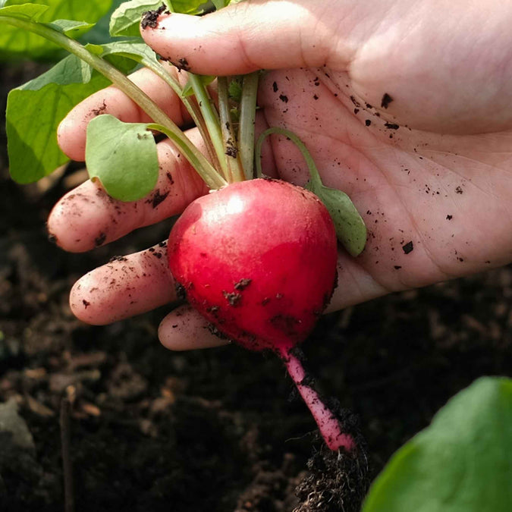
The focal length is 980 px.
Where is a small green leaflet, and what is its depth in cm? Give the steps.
Position in the image: (56, 106)
Opposite edges: (9, 159), (118, 41)
Span in pixels = sqrt((118 - 9)**2 + (159 - 41)**2) = 161 px
Real span ~ 6.1 cm
Distance from the camera = focal length * real span / span in pixels = 980 * 6.1 / 161 = 37.1 cm
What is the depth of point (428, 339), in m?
0.412
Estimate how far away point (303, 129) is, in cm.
36.8
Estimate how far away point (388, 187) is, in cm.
36.2
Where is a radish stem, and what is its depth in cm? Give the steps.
Position in the image: (248, 123)
Opposite edges: (246, 179), (250, 73)
Span in pixels = sqrt((250 - 246)**2 + (179 - 73)**2) = 106 px
Real span ~ 3.7 cm
Distance from the camera = focal length * real span / span in pixels = 980 * 3.7 / 106 = 34.2 cm
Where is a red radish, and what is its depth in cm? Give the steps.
Position in the image: (261, 272)
Opposite edges: (222, 188), (347, 450)
Span in pixels = sqrt((347 - 222)**2 + (450 - 188)**2) = 290 px
Real span ~ 9.4 cm
Distance from the camera = focal length * real span / span in pixels = 980 * 9.4 / 290 = 31.8 cm
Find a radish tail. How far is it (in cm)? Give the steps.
Position in the image: (318, 406)
Opposite edges: (281, 349), (347, 451)
Span in pixels = sqrt((347 - 281)**2 + (451 - 349)**2) = 121 px
Real span ~ 3.9 cm
Distance from the camera = focal length * real span / span in pixels = 980 * 3.9 / 121 = 31.6 cm
